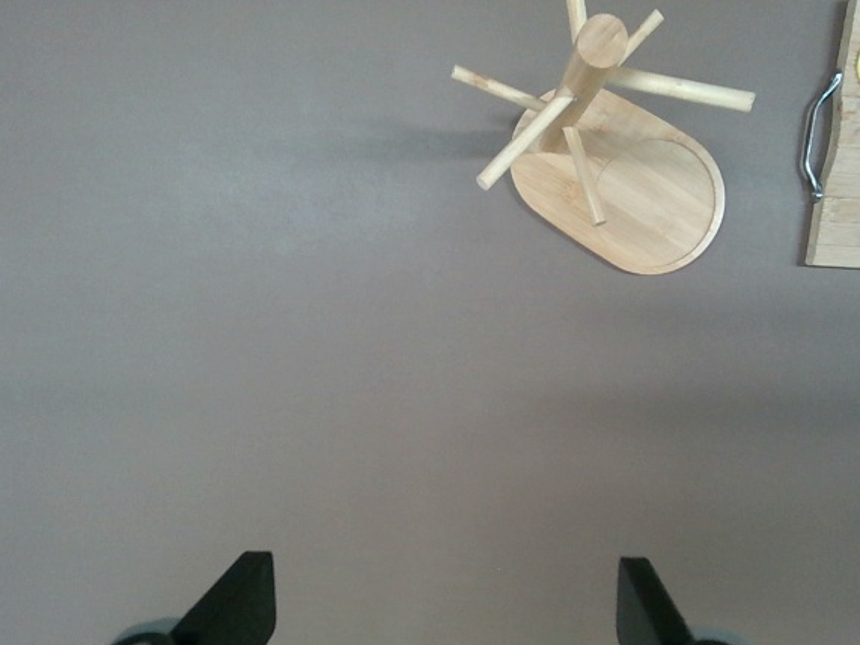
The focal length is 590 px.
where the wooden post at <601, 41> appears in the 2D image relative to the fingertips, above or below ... above
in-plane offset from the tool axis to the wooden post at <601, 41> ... right 2.6 inches; up 8.2 inches
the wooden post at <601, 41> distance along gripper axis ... 5.2 inches
